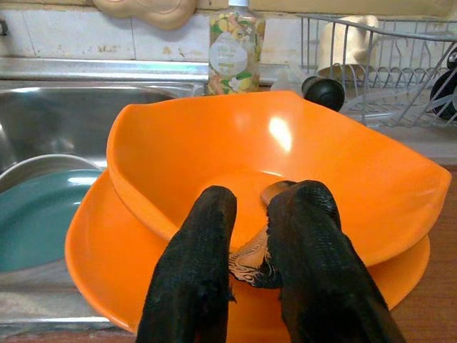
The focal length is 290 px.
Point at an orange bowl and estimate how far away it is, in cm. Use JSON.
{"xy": [241, 142], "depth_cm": 25.3}
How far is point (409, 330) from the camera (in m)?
0.154
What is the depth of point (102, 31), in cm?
51.9
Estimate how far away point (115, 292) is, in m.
0.141
